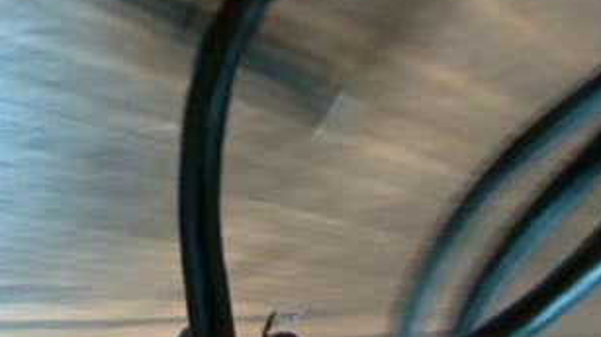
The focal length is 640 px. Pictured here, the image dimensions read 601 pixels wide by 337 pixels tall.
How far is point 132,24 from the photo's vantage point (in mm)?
101

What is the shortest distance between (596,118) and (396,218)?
5.5 cm

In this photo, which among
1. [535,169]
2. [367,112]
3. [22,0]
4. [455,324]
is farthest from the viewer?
[455,324]

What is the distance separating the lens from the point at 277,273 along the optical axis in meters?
0.16

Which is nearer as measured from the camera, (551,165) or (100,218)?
(100,218)

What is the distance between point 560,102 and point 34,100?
0.12 m

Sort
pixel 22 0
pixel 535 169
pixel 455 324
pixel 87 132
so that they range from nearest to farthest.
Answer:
1. pixel 22 0
2. pixel 87 132
3. pixel 535 169
4. pixel 455 324

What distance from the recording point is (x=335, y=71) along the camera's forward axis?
12.3 centimetres

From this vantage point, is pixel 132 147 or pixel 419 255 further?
pixel 419 255

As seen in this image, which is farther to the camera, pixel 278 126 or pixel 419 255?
pixel 419 255

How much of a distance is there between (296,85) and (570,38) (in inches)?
2.47

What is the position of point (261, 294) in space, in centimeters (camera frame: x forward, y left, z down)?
(16.3, 1.0, 3.2)

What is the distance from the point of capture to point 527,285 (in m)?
0.21

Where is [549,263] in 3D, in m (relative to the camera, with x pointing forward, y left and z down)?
(0.205, -0.077, 0.029)

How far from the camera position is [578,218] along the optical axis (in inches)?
7.67

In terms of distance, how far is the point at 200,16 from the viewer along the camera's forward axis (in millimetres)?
105

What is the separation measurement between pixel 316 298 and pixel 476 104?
2.63 inches

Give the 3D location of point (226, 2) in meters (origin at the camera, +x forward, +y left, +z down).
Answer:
(0.101, 0.012, -0.027)

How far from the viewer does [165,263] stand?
14.3 centimetres

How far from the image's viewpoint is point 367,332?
0.20 meters

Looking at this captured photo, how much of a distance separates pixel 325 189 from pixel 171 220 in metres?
0.04

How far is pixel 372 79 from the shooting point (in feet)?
0.42
